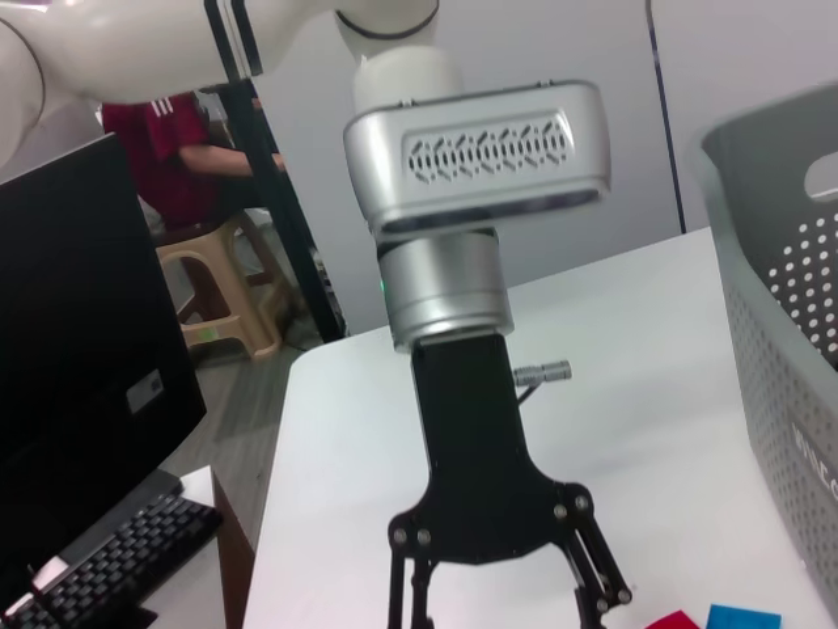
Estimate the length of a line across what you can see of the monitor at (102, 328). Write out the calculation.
True size ≈ 38.3 cm
Opposite edges: (102, 138), (102, 514)
Size in pixels = 514 - 138 = 376 px
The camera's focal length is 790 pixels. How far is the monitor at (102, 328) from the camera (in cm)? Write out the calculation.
Distance = focal length × true size / size in pixels = 790 × 38.3 / 376 = 80.5 cm
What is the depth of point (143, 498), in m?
0.95
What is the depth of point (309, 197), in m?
0.81
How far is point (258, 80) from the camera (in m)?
0.75
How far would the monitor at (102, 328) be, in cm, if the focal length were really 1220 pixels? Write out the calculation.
Distance = focal length × true size / size in pixels = 1220 × 38.3 / 376 = 124.3 cm
